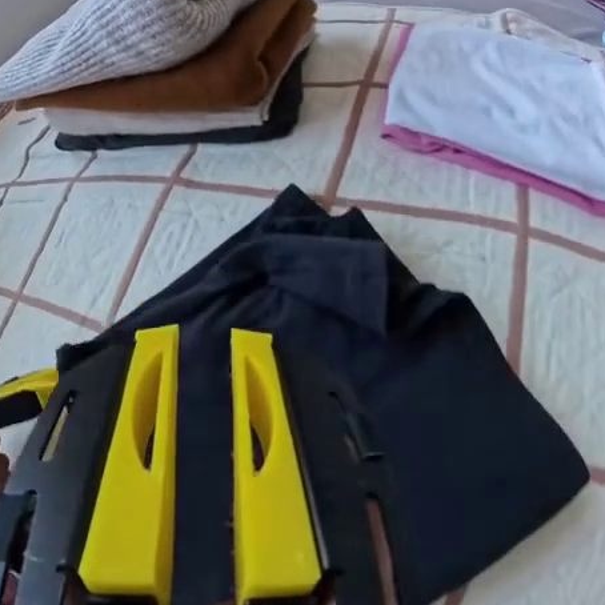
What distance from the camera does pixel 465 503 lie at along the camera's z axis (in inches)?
8.53

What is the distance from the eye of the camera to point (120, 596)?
4.5 centimetres

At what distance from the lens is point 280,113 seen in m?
0.391

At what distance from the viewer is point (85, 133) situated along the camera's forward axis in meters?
0.437

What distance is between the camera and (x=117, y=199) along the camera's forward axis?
41.3cm

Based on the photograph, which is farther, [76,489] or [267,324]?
[267,324]

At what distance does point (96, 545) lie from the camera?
0.163ft

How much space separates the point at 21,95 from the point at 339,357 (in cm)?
47.3

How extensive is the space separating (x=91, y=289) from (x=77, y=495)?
0.357 meters

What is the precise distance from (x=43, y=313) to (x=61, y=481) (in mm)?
392

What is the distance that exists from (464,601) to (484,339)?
0.595 ft

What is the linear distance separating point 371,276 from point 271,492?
0.212 m

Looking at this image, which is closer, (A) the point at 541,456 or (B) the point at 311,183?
(A) the point at 541,456

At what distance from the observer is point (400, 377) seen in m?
0.261

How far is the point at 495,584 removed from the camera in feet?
0.630

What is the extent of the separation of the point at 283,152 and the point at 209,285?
17.8 cm

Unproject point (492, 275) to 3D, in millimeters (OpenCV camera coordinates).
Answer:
(156, -28, 297)

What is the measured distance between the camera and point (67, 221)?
42.1 centimetres

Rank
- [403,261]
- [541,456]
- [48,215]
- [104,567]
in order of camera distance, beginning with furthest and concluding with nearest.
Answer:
[48,215] → [403,261] → [541,456] → [104,567]

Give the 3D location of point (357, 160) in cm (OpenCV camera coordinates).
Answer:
(5.8, -14.1, 37.0)

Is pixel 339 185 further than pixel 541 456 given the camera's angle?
Yes

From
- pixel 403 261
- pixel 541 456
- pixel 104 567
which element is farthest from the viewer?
pixel 403 261

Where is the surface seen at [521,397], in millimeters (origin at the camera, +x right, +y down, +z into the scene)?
(158, 58, 241)
